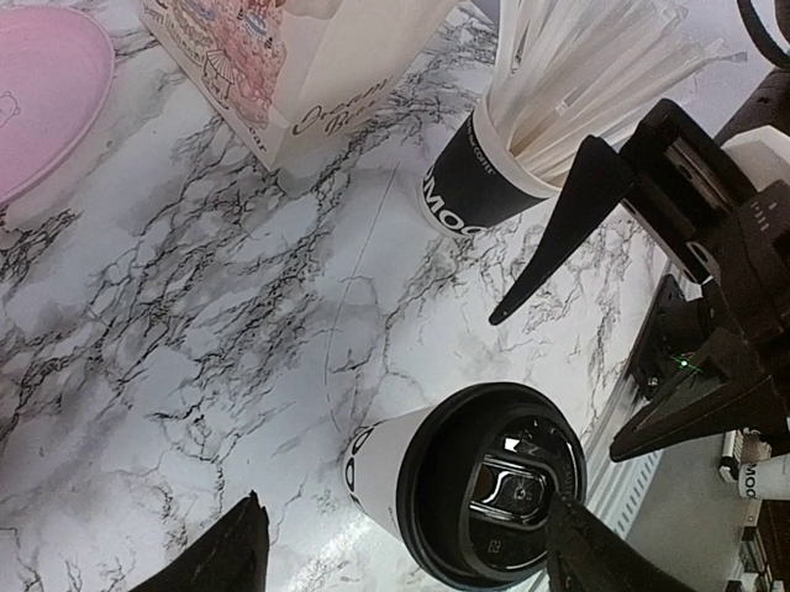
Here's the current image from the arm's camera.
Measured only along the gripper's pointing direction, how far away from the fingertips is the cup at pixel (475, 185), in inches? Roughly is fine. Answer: Approximately 8 in.
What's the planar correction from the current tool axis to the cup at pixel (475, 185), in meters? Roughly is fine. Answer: The gripper should go 0.05 m to the right and 0.05 m up.
